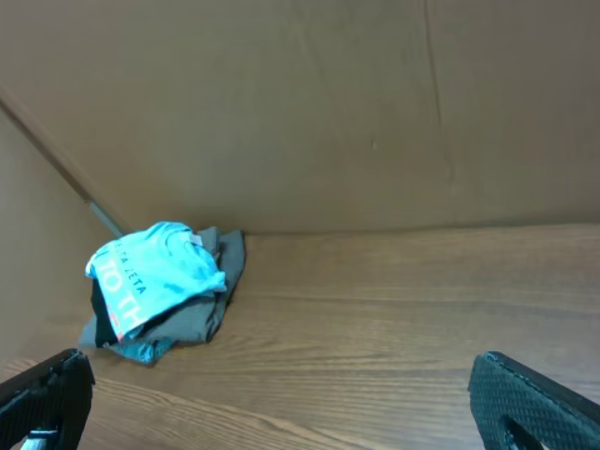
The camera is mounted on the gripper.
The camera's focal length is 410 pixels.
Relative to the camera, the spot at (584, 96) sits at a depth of 493mm.
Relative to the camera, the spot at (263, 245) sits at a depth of 872mm.
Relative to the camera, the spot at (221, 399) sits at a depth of 619mm.
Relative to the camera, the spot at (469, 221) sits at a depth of 699mm.
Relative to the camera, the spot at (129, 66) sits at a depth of 648mm.
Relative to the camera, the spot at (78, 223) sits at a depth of 1049mm.
